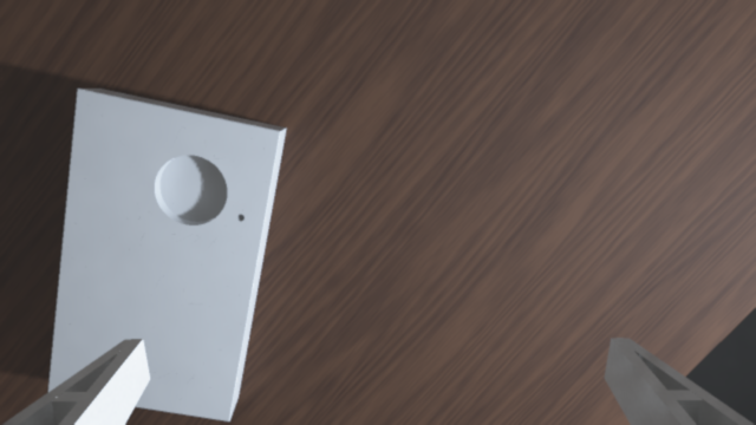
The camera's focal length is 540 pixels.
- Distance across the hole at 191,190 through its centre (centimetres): 4.1
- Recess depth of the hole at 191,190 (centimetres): 0.9
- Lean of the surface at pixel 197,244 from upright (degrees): 90
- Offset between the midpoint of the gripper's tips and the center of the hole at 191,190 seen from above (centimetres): 9.7
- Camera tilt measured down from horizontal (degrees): 77
